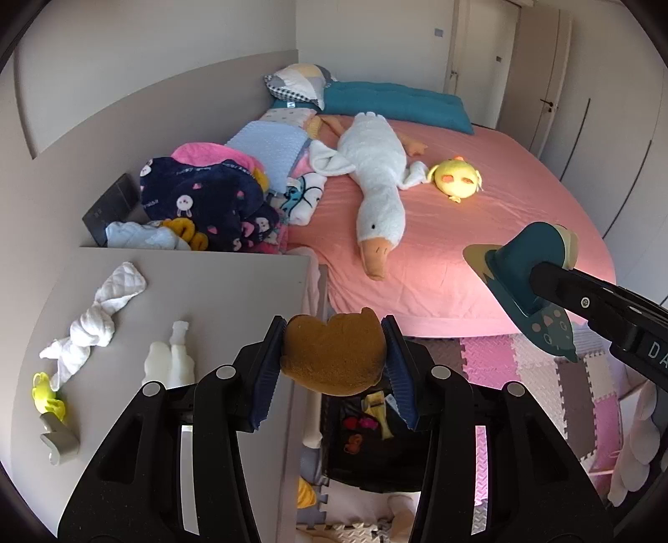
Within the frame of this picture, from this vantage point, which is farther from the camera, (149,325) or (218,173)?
(218,173)

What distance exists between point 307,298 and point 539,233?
0.243 m

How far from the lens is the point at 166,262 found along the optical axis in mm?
302

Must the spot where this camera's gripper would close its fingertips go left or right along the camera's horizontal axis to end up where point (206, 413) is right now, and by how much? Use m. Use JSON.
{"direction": "left", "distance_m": 0.035}

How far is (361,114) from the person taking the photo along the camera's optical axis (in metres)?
1.056

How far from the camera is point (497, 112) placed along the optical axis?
2818mm

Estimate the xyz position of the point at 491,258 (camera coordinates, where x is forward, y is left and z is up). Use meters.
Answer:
(0.141, -0.098, 0.005)

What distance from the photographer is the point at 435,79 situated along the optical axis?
207.9 centimetres

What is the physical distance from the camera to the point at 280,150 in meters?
0.781

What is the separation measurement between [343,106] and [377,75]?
1.209 m

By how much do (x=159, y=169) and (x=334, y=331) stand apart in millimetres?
583

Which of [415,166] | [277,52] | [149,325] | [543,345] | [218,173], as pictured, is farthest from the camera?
[277,52]

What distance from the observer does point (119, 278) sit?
25.6 centimetres

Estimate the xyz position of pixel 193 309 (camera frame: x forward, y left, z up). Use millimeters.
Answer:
(258, 160, -50)

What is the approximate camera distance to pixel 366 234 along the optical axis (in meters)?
0.674

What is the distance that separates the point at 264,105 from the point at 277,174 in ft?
3.285

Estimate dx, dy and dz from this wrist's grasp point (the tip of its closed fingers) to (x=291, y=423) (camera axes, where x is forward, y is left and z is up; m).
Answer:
(0.064, 0.038, -0.104)

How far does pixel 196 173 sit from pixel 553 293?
598mm

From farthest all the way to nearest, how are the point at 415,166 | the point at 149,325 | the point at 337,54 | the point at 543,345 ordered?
the point at 337,54, the point at 415,166, the point at 149,325, the point at 543,345

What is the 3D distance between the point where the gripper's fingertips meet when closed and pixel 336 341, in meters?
0.036

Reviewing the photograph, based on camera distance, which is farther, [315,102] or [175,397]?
[315,102]

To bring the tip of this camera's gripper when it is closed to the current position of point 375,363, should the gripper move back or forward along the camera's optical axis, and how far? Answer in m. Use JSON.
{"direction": "back", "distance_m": 0.038}

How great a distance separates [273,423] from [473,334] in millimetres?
1023

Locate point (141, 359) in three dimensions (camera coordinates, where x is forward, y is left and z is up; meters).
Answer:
(0.211, 0.213, -0.103)

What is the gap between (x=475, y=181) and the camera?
860 millimetres

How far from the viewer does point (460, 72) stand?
9.033ft

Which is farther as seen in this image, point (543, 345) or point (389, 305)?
point (389, 305)
